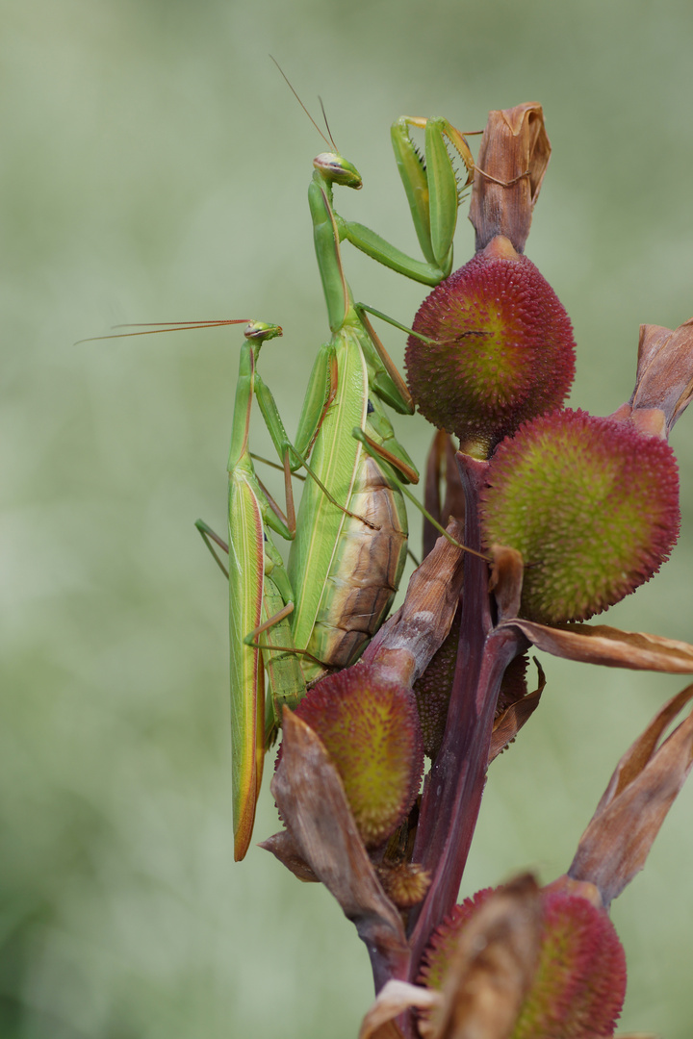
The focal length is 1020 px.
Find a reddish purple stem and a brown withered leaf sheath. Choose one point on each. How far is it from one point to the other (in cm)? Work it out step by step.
Reddish purple stem: at (462, 734), depth: about 10.7 cm
Brown withered leaf sheath: at (336, 845), depth: about 9.6 cm
Gap in the image plane: about 1.6 cm
Depth gap = 10.7 - 9.6 = 1.1 cm
Total distance = sqrt(gap in the image plane^2 + depth gap^2) = sqrt(1.6^2 + 1.1^2) = 1.9 cm
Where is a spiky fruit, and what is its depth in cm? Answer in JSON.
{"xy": [489, 348], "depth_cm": 10.6}
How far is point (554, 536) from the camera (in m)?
0.099
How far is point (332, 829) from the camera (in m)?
0.096
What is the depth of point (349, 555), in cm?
15.7
